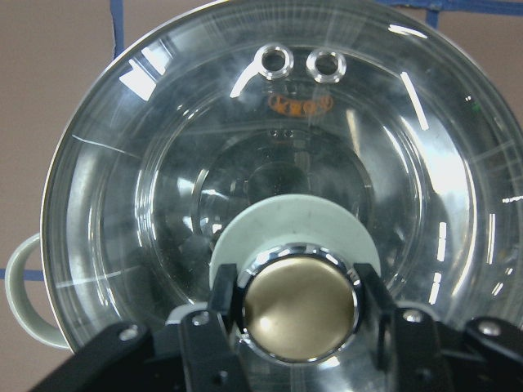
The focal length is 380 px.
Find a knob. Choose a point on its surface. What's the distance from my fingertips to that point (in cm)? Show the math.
Where the fingertips would meet: at (295, 287), depth ≈ 15.9 cm
Knob: at (301, 307), depth ≈ 12.6 cm
Ahead = object depth - fingertip depth = 12.6 - 15.9 = -3.3 cm
Right of the fingertips ≈ 0.0 cm
Down from the fingertips ≈ -0.2 cm
Total distance = √(ahead² + right² + down²) = √((-3.3)² + 0.0² + (-0.2)²) = 3.3 cm
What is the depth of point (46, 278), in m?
0.180
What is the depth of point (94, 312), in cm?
18.9
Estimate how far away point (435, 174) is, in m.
0.181
